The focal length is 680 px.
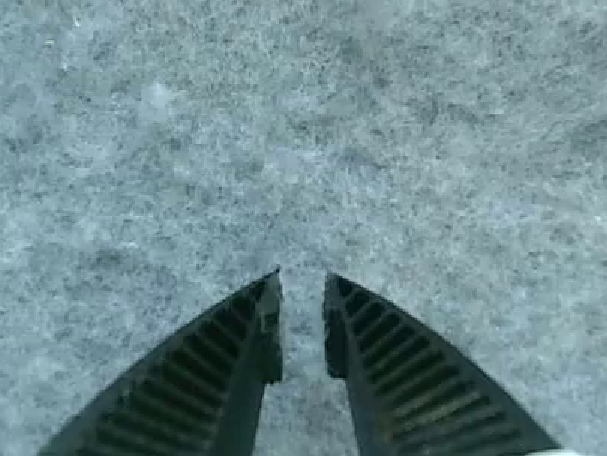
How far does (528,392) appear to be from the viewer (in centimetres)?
12.9

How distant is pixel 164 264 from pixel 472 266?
62 mm

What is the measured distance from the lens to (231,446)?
0.318 feet

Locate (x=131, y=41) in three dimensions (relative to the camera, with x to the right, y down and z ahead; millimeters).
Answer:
(-36, -39, 140)

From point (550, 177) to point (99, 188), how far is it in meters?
0.09

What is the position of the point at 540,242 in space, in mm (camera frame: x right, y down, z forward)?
(46, 3, 130)

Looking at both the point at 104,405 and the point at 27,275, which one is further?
the point at 27,275

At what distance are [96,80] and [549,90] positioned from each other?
0.301 ft

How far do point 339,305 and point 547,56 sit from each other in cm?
6.3

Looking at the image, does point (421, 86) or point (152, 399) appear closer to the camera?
point (152, 399)

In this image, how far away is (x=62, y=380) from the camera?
0.14 m

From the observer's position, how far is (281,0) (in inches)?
5.37

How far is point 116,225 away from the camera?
140 millimetres

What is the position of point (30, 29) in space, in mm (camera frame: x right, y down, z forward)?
(-58, -42, 143)

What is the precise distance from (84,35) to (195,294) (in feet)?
0.19

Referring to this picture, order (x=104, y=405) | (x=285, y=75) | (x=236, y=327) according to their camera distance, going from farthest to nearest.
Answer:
1. (x=285, y=75)
2. (x=236, y=327)
3. (x=104, y=405)

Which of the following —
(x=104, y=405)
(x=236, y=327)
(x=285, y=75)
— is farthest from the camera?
(x=285, y=75)

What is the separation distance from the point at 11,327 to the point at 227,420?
69 millimetres

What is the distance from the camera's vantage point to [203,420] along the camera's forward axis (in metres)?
0.09

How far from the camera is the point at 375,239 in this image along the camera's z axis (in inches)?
5.25

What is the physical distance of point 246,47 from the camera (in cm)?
13.7

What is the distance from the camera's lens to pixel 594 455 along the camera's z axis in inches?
4.98
